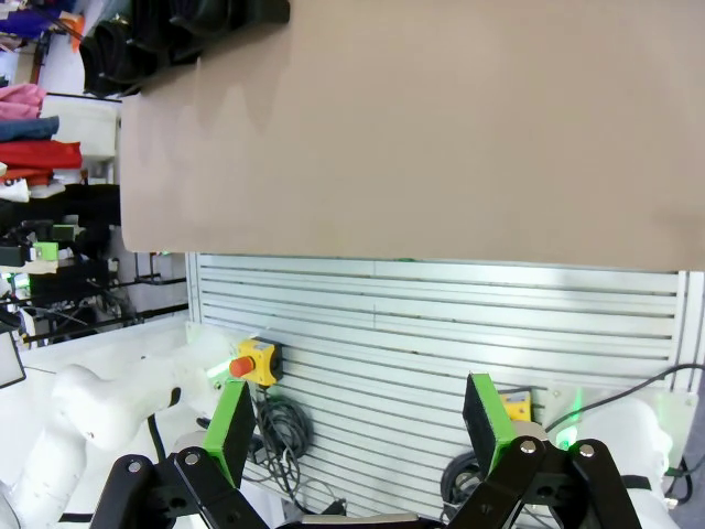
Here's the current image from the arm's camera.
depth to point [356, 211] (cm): 50
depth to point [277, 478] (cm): 84
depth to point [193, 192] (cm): 67
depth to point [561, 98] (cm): 35
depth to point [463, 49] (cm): 40
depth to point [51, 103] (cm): 150
